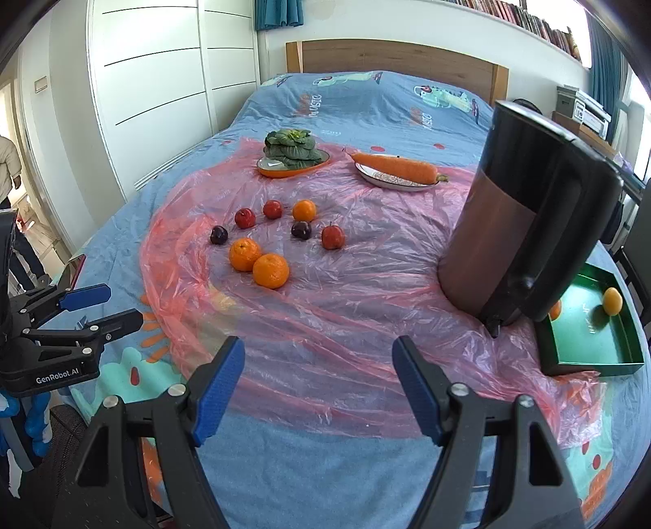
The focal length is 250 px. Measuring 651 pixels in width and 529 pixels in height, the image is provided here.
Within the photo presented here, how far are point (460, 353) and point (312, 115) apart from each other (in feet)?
3.774

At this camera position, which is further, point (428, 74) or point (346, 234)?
point (428, 74)

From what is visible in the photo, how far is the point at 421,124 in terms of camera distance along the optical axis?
0.911 m

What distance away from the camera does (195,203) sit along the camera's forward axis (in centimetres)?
44.0

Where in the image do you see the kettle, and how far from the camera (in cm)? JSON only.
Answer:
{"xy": [525, 228], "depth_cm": 16.6}

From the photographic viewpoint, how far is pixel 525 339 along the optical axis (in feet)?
0.715

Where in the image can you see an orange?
(555, 309)

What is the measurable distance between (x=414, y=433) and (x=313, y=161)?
1.780 feet

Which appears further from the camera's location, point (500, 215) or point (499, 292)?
point (499, 292)

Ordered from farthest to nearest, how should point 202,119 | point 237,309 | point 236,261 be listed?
point 202,119 > point 236,261 > point 237,309

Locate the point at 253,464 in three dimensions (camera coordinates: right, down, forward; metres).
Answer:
(-0.056, 0.165, 0.164)

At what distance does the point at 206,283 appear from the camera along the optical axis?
310mm

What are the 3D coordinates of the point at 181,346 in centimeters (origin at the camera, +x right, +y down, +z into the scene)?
(-15.1, 8.1, 23.8)

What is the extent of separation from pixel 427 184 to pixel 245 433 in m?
0.517

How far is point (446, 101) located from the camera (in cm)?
93.2

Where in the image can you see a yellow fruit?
(612, 300)

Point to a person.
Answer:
(8, 162)

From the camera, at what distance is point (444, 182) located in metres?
0.462

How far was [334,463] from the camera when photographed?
0.164 m

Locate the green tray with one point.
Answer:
(594, 362)

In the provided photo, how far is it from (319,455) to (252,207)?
390 mm

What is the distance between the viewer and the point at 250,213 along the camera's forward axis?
15.19 inches
